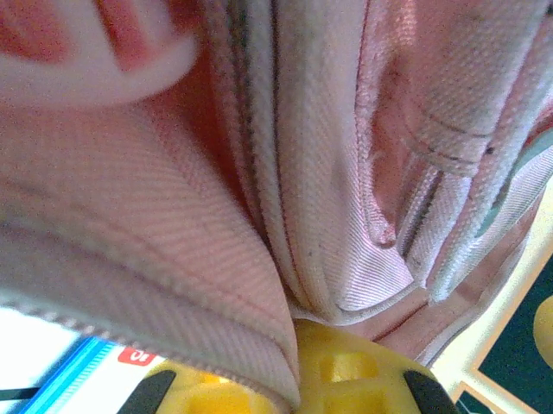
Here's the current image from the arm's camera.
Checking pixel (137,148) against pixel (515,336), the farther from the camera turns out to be pixel (515,336).
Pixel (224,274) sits 6 centimetres from the camera.
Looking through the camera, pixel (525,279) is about 63 centimetres away.
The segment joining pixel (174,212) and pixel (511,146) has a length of 7 centimetres.
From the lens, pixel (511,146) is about 7 centimetres away.
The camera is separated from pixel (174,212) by 6 centimetres.
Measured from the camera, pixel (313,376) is 6 centimetres away.
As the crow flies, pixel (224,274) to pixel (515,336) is 73 centimetres.
